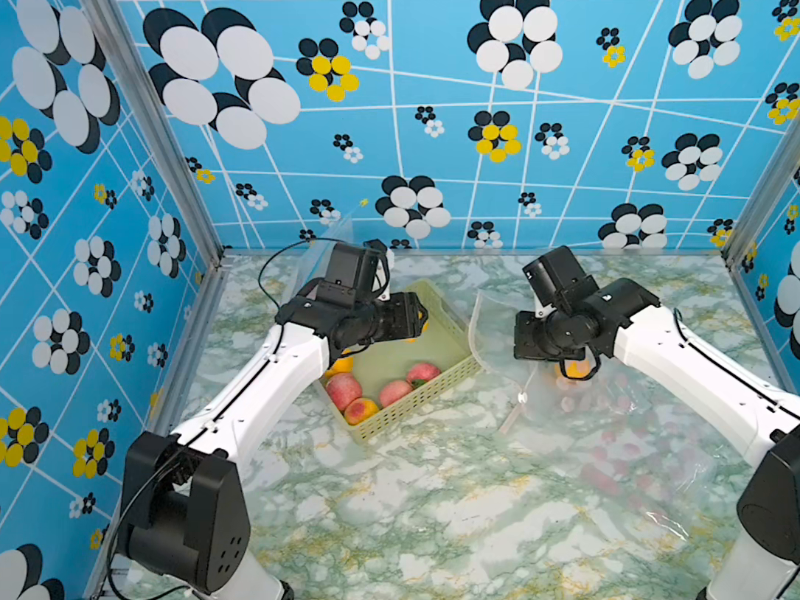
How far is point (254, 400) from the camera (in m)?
0.506
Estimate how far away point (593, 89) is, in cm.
97.3
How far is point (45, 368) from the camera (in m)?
0.750
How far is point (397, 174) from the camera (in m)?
1.120
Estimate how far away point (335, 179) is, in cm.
110.7
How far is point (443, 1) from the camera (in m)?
0.866
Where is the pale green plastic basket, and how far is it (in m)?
(443, 340), 1.090 m
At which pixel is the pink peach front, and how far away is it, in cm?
(397, 389), 93.7 cm
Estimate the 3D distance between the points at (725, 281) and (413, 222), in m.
0.689
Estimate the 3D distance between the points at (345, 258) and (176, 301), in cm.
65.3
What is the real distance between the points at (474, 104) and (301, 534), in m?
0.798
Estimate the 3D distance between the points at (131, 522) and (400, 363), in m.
0.596
